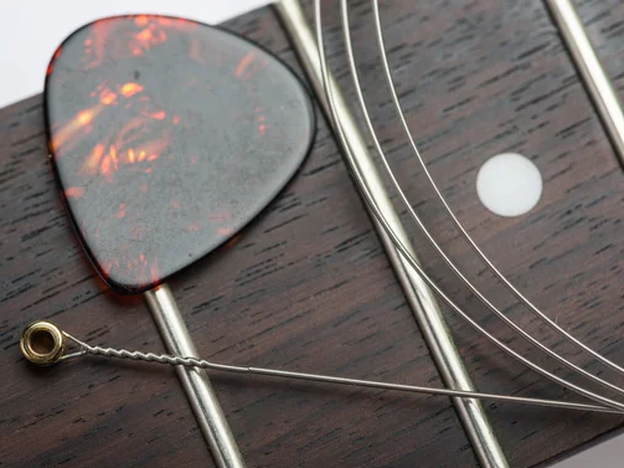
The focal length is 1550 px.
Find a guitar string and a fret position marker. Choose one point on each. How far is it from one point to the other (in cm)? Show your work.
Guitar string: pixel (316, 379), depth ~ 14.0 cm
Fret position marker: pixel (509, 185), depth ~ 14.4 cm
Gap across the image ~ 2.5 cm
Depth gap = 14.4 - 14.0 = 0.4 cm
Distance = sqrt(gap across the image**2 + depth gap**2) = sqrt(2.5**2 + 0.4**2) = 2.5 cm
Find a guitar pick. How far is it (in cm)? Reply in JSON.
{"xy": [169, 139], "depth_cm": 14.3}
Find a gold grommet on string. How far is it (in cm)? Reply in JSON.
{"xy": [42, 343], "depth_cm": 14.0}
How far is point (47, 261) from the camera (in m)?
0.142
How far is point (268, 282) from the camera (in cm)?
14.2
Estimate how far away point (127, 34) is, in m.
0.145
